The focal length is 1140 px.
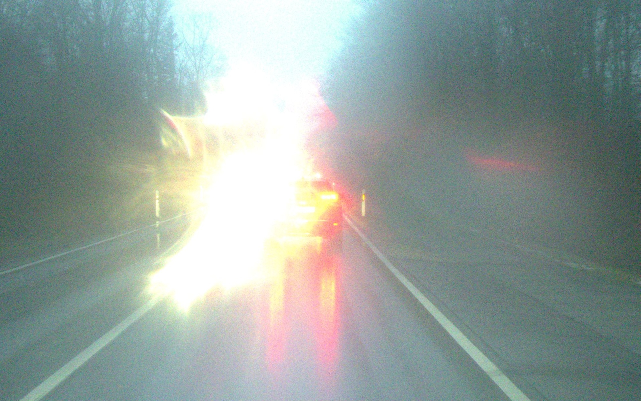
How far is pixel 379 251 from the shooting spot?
944 inches

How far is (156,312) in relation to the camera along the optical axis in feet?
42.9

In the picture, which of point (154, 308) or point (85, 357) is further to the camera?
point (154, 308)

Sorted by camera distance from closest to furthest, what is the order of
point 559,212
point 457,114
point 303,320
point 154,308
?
point 154,308 → point 303,320 → point 559,212 → point 457,114

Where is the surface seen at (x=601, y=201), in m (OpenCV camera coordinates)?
(8.62, 0.13, 34.77)

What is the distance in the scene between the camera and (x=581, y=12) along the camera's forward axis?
99.5 ft

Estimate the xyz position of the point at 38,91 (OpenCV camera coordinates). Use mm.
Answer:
(-10749, -3995, 44004)

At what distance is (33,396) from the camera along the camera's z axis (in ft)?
25.5

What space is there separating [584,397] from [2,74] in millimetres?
33254

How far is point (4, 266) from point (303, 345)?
20.8 ft

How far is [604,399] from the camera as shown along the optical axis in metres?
8.16

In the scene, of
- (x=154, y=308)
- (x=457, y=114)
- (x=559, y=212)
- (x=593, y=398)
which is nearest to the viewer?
(x=593, y=398)

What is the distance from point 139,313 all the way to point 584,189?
2880 centimetres

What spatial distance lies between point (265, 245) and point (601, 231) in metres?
14.3

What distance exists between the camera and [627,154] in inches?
1265

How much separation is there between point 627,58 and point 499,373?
25.1 meters

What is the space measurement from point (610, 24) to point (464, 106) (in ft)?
92.9

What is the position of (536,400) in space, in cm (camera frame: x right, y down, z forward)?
(151, 141, 793)

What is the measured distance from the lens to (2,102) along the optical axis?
39.6m

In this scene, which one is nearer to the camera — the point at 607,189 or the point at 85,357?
the point at 85,357

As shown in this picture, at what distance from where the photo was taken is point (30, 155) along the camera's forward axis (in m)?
43.0

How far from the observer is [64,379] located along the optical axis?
871 centimetres

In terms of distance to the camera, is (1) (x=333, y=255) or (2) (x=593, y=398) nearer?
(2) (x=593, y=398)
